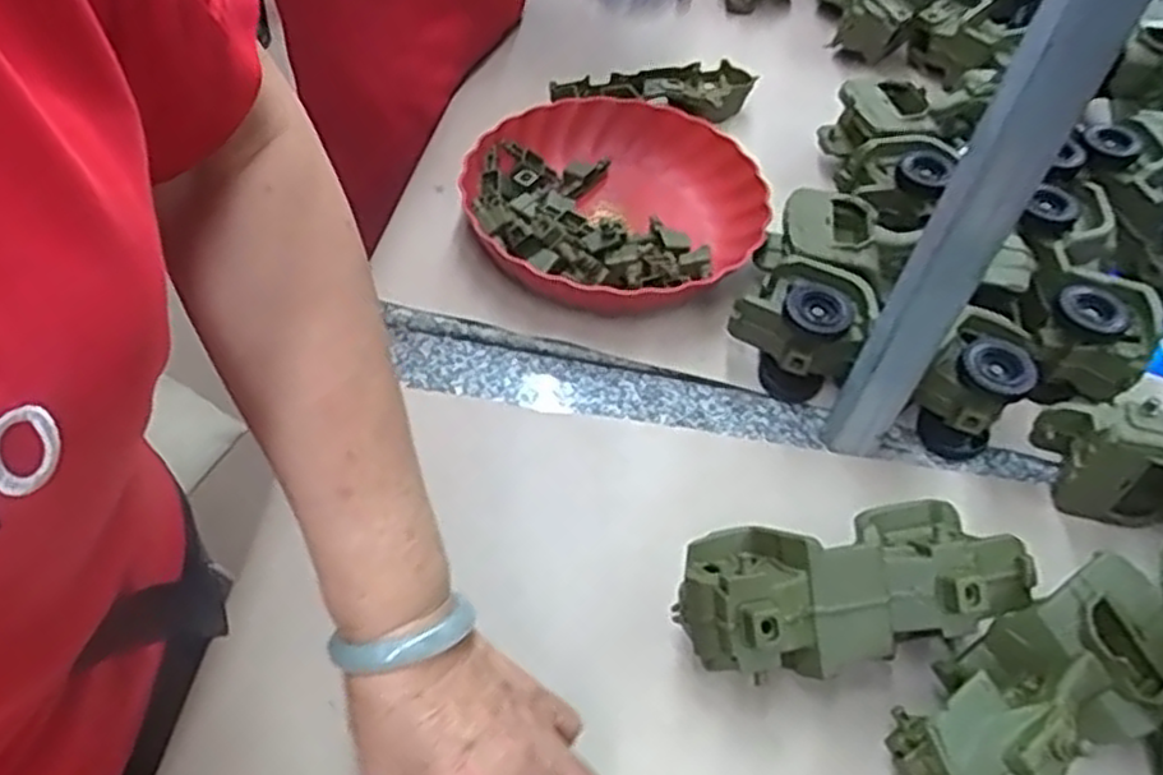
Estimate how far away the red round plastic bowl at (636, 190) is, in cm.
74.0
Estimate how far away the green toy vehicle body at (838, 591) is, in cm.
50.0
